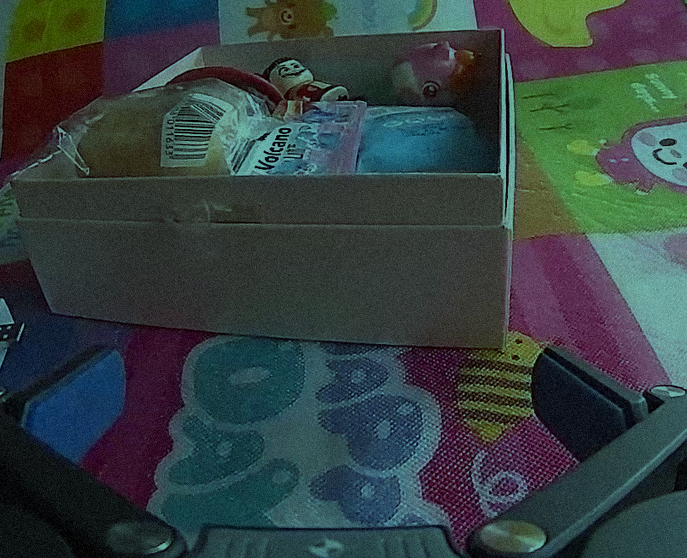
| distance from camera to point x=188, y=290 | 238 millimetres |
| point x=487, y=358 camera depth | 217 millimetres |
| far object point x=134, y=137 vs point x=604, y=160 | Point x=604, y=160 |
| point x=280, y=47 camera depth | 373 millimetres |
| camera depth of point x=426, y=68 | 321 millimetres |
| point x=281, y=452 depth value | 196 millimetres |
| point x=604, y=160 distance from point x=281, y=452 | 249 millimetres |
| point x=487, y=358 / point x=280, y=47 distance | 249 millimetres |
